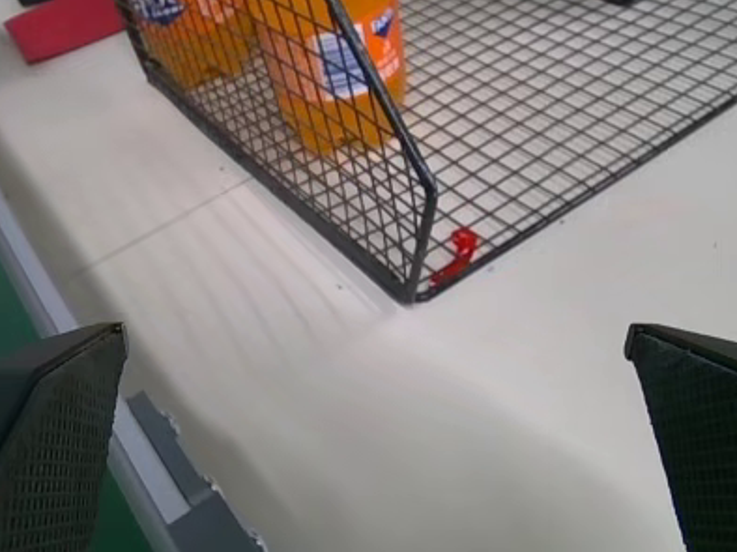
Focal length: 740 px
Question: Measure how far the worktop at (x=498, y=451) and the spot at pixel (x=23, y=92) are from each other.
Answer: 38.0cm

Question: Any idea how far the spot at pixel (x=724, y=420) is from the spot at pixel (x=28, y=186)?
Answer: 37.0cm

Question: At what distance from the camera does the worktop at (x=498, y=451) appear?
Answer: 22.8cm

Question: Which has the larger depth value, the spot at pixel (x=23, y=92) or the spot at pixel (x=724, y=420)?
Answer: The spot at pixel (x=23, y=92)

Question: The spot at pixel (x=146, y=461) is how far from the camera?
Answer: 16.2cm

